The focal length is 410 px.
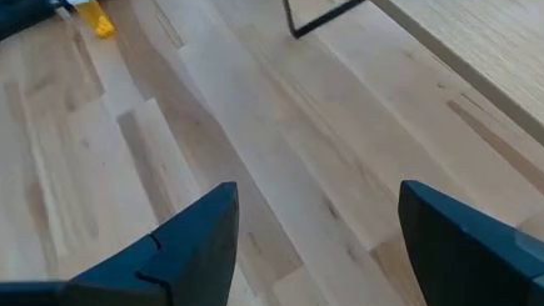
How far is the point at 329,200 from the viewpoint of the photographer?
12.93 inches

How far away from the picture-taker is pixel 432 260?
8.8cm

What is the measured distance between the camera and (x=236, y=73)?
41.5 centimetres

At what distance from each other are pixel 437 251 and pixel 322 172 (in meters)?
0.256

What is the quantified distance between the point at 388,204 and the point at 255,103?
15.7 centimetres

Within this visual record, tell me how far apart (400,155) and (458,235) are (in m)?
0.269

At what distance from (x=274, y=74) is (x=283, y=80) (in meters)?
0.013

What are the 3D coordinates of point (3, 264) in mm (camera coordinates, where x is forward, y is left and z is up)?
(360, 231, -95)

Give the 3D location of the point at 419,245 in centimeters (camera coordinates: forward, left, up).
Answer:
(9.3, -3.4, -2.1)

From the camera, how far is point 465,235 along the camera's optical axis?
74mm

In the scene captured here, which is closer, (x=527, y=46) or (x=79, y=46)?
(x=527, y=46)

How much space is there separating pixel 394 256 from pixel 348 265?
0.113 feet

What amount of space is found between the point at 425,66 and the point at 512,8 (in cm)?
16.9

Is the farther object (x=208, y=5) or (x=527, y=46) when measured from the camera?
(x=208, y=5)

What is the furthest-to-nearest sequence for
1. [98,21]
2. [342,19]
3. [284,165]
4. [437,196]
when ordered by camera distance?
[98,21], [342,19], [284,165], [437,196]

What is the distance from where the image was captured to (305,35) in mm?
422

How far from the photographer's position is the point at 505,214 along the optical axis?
0.970 feet

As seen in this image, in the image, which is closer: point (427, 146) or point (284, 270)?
point (284, 270)

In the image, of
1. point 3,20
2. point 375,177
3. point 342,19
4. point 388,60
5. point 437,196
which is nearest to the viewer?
point 437,196

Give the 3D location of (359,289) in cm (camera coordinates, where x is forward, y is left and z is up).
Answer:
(29.2, -6.3, -9.7)

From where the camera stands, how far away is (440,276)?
0.276ft

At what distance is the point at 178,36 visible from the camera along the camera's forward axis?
0.459m

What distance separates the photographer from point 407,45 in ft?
1.277
